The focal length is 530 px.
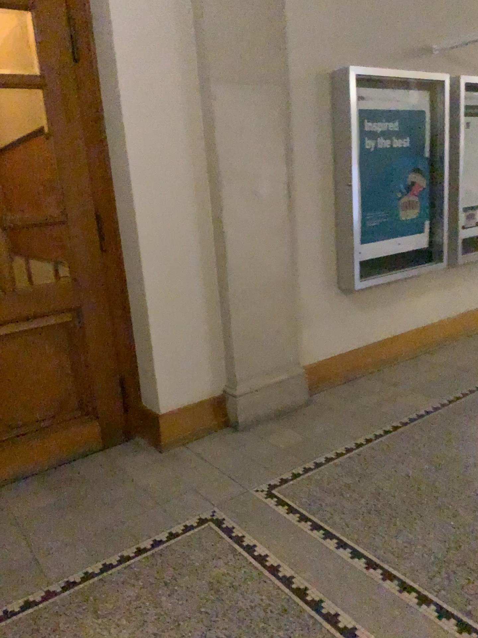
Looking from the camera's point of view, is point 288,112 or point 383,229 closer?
point 288,112

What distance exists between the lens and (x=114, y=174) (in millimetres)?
2988

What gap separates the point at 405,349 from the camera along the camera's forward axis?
442 centimetres

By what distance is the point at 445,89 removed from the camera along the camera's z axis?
13.6 ft

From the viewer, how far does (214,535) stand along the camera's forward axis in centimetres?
235

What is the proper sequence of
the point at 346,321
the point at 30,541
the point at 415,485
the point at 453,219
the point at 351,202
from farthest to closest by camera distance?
the point at 453,219 > the point at 346,321 > the point at 351,202 > the point at 415,485 > the point at 30,541

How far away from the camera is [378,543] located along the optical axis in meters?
2.22

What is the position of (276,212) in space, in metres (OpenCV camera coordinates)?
(0.24, -0.63, 3.33)

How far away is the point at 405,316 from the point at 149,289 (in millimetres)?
2362

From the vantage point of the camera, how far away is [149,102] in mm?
2848

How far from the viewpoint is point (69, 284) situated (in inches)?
118

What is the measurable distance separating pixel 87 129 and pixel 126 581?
2284 mm

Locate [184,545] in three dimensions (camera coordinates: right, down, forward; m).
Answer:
(-0.23, 1.02, 2.30)

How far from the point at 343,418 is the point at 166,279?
56.8 inches

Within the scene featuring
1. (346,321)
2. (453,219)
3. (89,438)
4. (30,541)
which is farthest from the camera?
(453,219)

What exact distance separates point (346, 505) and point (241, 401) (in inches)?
41.6

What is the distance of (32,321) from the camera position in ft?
9.51

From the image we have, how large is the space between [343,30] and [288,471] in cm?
290

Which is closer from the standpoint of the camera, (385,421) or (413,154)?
(385,421)

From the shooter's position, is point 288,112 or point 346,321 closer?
point 288,112

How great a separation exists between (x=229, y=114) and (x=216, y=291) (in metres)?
1.04

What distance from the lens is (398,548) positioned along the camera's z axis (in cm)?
218

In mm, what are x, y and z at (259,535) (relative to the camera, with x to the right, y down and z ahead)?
(93, 986, 2326)
